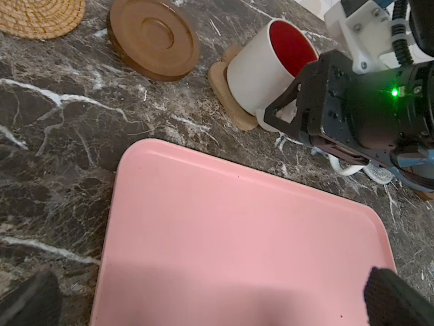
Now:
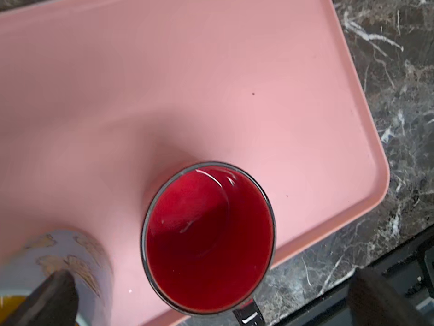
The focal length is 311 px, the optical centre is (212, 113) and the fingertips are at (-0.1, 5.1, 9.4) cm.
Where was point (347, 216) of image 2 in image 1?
out of view
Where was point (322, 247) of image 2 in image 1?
out of view
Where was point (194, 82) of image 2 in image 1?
[302, 281]
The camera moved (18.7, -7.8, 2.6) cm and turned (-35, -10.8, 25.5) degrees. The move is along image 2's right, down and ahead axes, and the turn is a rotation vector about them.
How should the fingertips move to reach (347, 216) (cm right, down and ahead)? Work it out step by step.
Same point in image 1: out of view, so can't triangulate
Estimated depth ≈ 31.1 cm
Right of the camera ≈ 13.5 cm
Down from the camera ≈ 9.5 cm
From the fingertips = (right, down, depth) - fingertips = (13.5, 9.5, 31.1) - (-0.1, 5.1, 9.4) = (13.6, 4.4, 21.7) cm
Is that point where the fingertips would close? no
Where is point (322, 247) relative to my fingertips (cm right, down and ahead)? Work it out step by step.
Same point in image 1: out of view, so can't triangulate
Estimated depth ≈ 31.3 cm
Right of the camera ≈ 11.1 cm
Down from the camera ≈ 12.6 cm
From the fingertips = (right, down, depth) - fingertips = (11.1, 12.6, 31.3) - (-0.1, 5.1, 9.4) = (11.2, 7.5, 21.9) cm
Is that point where the fingertips would close? no
